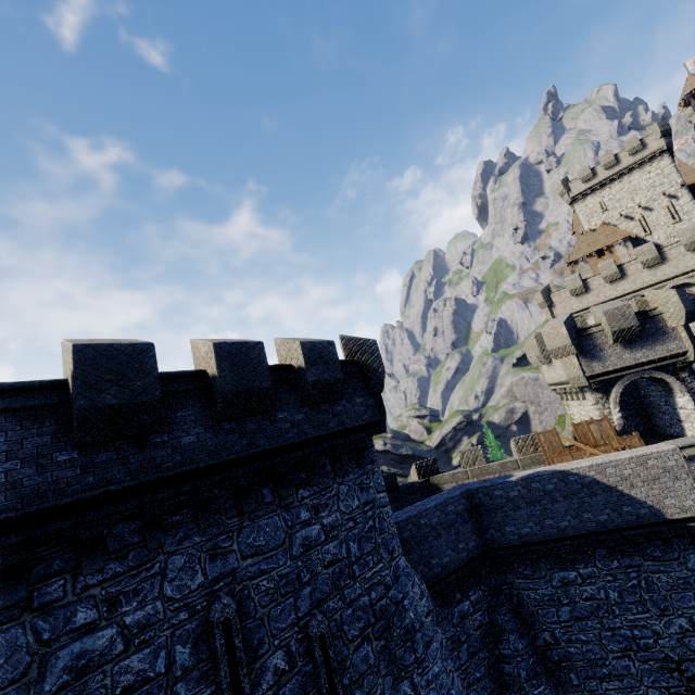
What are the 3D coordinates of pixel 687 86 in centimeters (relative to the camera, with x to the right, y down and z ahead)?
(7305, -5604, 7456)

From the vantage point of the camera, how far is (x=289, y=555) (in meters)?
8.58

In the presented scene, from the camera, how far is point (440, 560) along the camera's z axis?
45.6ft

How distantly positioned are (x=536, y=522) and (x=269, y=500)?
40.0ft

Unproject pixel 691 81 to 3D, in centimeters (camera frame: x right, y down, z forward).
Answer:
(7344, -5673, 7425)

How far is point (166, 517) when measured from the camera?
23.4 ft

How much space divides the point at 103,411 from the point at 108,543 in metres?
2.48

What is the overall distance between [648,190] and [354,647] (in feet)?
179

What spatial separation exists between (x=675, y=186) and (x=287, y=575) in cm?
5496

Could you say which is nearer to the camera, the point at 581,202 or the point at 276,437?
the point at 276,437

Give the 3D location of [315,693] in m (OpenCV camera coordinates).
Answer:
(-0.73, 7.90, 7.93)

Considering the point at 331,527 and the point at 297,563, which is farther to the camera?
the point at 331,527

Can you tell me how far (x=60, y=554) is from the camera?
5.94 meters

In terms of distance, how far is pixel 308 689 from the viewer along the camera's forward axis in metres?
7.87

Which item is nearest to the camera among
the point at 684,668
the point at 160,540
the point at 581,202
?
the point at 160,540

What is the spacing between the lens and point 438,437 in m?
74.1

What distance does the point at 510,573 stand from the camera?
49.2 ft

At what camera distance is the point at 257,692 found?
23.6 ft

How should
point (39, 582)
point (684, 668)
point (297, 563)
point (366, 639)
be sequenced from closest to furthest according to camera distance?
1. point (39, 582)
2. point (297, 563)
3. point (366, 639)
4. point (684, 668)

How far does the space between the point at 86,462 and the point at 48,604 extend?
2.22m

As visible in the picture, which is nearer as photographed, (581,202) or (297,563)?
(297,563)

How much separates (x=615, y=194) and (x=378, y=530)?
52090 millimetres

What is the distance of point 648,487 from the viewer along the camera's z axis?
13.9 m
